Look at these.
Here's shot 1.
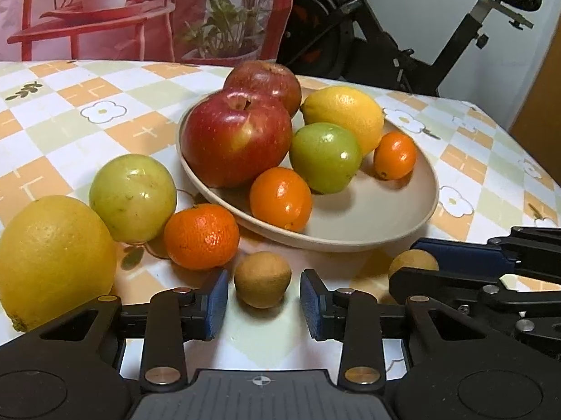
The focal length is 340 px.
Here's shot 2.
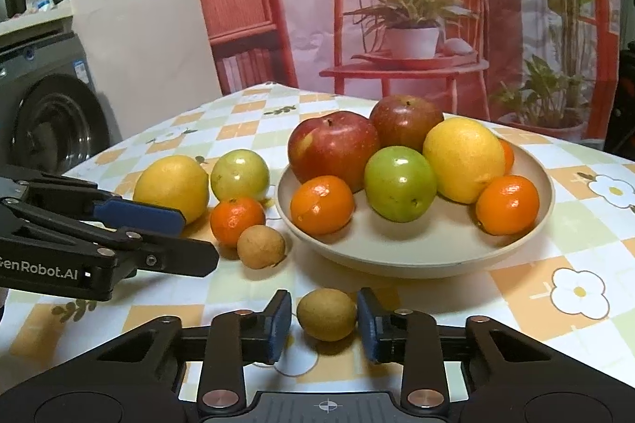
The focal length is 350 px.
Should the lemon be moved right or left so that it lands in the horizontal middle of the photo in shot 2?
left

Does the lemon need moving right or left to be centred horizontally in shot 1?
right

